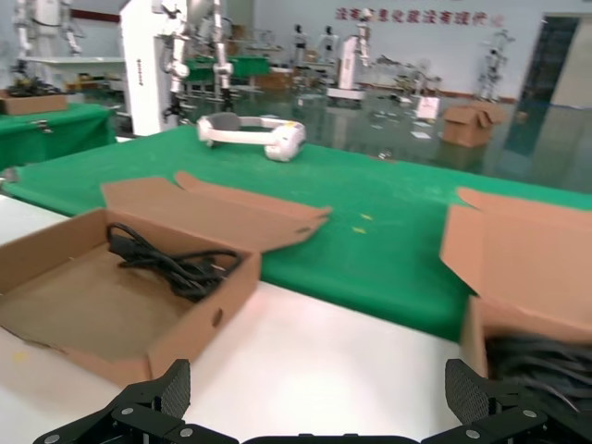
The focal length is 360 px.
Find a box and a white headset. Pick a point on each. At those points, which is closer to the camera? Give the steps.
Box: pixel (117, 321), depth ≈ 36.5 cm
White headset: pixel (220, 127), depth ≈ 86.6 cm
Comparison: 36.5 < 86.6
Answer: box
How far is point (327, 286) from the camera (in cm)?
43.0
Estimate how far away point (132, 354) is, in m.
0.329
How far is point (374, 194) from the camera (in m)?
0.689
